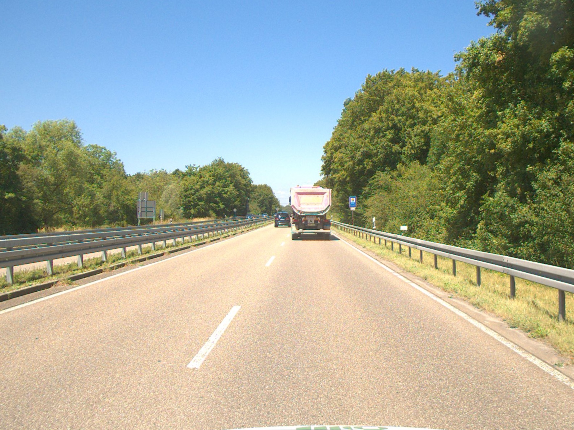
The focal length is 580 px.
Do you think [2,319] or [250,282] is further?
[250,282]

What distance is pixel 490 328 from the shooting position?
7.72 meters

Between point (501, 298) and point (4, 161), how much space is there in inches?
1676

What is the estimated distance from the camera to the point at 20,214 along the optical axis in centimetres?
4931

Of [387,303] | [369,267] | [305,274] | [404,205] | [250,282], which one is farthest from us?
[404,205]

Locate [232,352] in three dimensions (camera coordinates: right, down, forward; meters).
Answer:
(-0.60, 1.46, 6.48)

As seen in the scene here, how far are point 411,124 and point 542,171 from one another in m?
35.5

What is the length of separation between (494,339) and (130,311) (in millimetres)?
5583

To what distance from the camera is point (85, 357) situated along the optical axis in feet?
20.7

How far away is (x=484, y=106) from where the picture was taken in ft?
62.6

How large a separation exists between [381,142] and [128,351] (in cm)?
4493

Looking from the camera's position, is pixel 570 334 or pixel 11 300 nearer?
pixel 570 334

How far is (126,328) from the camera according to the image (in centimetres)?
800

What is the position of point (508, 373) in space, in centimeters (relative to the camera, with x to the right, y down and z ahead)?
(214, 147, 554)

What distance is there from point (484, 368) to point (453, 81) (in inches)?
753

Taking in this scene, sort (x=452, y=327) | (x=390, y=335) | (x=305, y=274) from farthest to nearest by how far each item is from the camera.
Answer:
(x=305, y=274) → (x=452, y=327) → (x=390, y=335)

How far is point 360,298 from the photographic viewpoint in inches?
418

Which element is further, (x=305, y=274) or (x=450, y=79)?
(x=450, y=79)

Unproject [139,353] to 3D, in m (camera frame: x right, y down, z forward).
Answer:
(-1.64, 1.46, 6.50)

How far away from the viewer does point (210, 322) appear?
8.34 m

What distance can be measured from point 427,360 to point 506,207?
10394 mm

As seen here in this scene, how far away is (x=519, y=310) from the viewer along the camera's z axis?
8.52 meters

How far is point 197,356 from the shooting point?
6.45 metres
